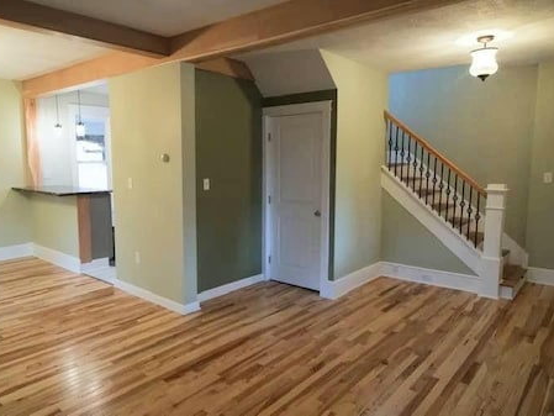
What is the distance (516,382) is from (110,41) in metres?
3.87

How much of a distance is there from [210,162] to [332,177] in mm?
1260

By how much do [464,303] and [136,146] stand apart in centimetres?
370

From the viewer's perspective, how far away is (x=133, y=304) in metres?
4.01

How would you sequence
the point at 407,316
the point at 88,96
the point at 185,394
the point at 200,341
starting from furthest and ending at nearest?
the point at 88,96, the point at 407,316, the point at 200,341, the point at 185,394

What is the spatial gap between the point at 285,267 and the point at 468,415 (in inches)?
103

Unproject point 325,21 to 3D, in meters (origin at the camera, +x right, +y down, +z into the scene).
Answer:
(0.31, -1.23, 2.72)

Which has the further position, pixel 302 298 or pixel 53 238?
pixel 53 238

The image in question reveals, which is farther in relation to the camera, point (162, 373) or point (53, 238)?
point (53, 238)

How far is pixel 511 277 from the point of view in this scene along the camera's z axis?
4.71m

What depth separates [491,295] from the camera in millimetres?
4458

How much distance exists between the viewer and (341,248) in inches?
174

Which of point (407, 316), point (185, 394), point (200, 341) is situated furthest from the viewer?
point (407, 316)

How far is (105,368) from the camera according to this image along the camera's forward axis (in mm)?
2773

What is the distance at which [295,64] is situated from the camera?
3.99 metres

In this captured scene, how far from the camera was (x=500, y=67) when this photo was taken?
5.12 m

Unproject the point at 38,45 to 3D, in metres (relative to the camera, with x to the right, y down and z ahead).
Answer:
(-2.34, -1.60, 3.78)

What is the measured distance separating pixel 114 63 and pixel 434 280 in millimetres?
4318

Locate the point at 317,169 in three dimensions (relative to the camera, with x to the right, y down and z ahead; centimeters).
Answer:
(42, -41, 439)

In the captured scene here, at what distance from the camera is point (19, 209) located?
573 cm

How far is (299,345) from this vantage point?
3.25m

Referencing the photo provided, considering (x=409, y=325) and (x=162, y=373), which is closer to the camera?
(x=162, y=373)

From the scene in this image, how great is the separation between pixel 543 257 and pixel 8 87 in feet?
23.9
